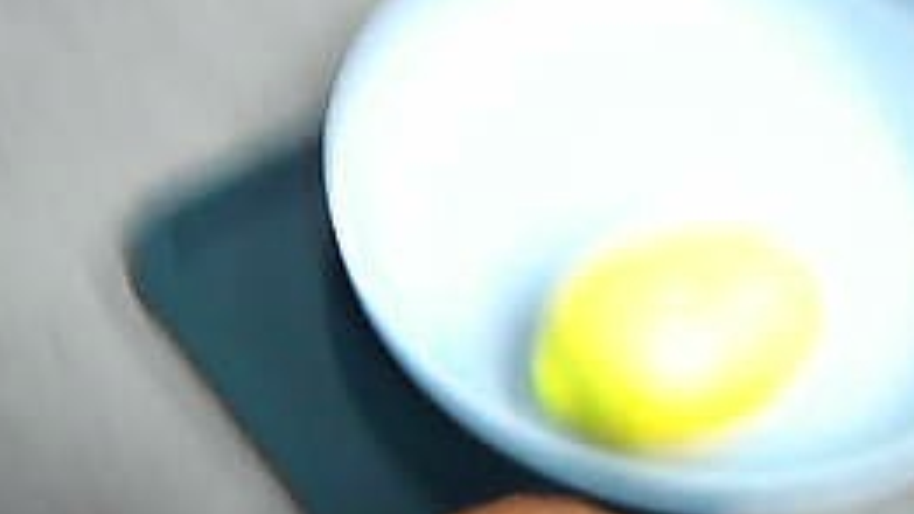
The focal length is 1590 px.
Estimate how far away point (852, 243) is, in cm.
46.9
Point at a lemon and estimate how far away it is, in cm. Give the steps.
Position in the image: (677, 330)
Edge pixels: (537, 340), (821, 340)
Size in the image = 821 - 537 = 284 px
True size: about 7.2 cm
Distance from the camera = focal length * true size / size in the image = 1590 * 7.2 / 284 = 40.3 cm
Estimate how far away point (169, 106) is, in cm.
48.4
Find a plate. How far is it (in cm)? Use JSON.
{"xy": [495, 113], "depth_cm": 48.0}
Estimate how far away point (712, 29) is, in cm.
50.6
